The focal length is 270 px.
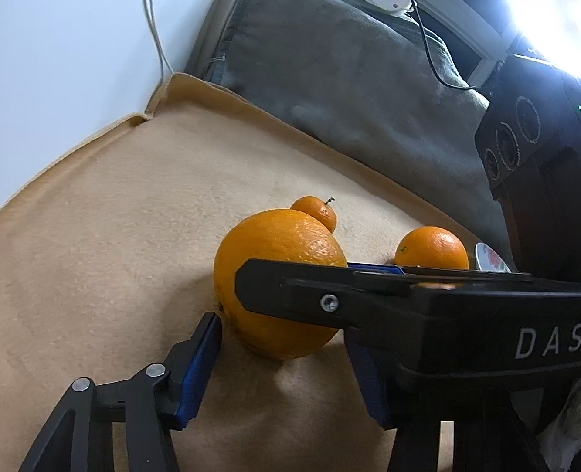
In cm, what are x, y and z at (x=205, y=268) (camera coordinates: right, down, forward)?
(-4.9, 1.9, 14.8)

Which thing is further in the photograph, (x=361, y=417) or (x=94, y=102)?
(x=94, y=102)

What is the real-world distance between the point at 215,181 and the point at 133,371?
15.1cm

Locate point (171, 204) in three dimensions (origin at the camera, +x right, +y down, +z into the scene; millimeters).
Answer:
(-80, -22, 167)

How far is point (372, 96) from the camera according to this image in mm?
262

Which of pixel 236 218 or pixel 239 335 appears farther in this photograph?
pixel 236 218

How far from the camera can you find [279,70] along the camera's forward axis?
10.54 inches

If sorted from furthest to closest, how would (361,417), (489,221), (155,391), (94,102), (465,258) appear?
(489,221) → (465,258) → (94,102) → (361,417) → (155,391)

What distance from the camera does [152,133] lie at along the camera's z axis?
0.685ft

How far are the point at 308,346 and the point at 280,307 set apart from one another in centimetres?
3.2

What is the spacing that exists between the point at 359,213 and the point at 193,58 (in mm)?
261

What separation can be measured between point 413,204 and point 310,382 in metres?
0.281

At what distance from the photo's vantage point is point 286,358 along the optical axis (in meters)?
0.110

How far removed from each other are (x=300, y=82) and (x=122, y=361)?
12.11 inches

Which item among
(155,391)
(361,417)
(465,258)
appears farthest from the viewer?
(465,258)

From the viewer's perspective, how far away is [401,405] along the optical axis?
0.058m

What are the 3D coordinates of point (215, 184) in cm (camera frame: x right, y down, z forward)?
(-5.7, -4.1, 20.0)

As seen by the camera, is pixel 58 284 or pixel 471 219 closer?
pixel 58 284

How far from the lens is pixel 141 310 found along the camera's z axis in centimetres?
11.3

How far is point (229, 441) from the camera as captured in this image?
90mm

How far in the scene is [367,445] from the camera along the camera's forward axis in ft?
0.365

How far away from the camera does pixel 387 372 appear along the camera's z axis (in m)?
0.073

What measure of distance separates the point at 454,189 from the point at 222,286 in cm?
32.5
